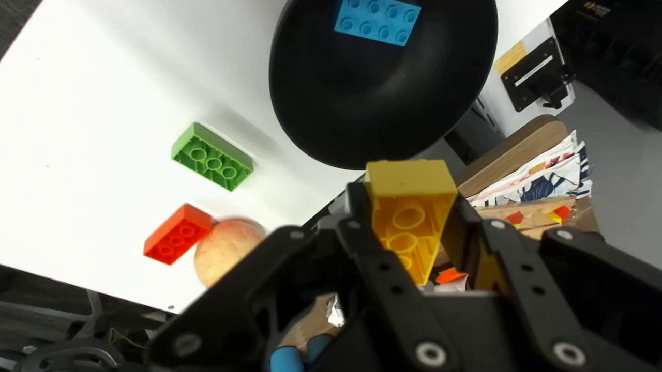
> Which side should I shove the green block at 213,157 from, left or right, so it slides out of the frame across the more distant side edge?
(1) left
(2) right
1
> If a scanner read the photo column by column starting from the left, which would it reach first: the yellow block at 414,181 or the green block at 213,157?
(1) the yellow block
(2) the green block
2
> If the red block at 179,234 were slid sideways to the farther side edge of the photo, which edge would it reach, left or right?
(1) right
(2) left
1
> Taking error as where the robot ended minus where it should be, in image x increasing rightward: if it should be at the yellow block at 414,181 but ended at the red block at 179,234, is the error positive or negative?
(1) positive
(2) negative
2
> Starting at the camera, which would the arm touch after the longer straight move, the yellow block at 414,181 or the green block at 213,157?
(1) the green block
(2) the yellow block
1
